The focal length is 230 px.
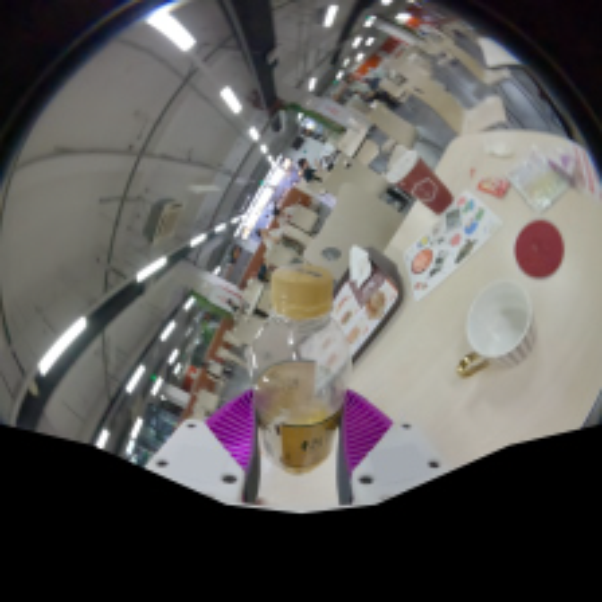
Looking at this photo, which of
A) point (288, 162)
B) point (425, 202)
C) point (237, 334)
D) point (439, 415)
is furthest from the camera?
point (288, 162)

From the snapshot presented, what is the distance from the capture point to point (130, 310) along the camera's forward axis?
4.539m

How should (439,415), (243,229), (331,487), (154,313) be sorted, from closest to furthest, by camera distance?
1. (439,415)
2. (331,487)
3. (154,313)
4. (243,229)

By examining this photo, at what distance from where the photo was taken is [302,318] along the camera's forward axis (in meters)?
0.092

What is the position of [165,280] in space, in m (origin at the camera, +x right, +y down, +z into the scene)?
(-3.943, -0.542, 5.918)

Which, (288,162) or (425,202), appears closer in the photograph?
(425,202)

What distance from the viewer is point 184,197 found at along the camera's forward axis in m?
4.620

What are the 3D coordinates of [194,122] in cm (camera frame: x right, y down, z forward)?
(-204.5, -337.1, 309.4)

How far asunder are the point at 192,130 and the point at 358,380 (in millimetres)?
4935

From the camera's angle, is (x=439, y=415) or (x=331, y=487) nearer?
(x=439, y=415)

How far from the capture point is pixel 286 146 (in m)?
6.234

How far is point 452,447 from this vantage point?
0.594 feet

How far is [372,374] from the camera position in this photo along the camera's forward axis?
1.293 ft

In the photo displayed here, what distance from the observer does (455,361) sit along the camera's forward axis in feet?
0.810

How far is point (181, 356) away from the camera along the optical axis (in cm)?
729.2

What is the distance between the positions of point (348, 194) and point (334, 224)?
125 mm

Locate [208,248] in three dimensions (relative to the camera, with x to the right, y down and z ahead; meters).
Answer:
(-3.167, -1.718, 7.335)

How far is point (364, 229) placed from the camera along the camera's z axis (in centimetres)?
79.6

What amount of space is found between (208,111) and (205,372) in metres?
7.048

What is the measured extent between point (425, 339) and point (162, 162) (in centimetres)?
466.8

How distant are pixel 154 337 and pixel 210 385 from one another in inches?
91.12

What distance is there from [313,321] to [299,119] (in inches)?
299.28

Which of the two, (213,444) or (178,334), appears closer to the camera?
(213,444)
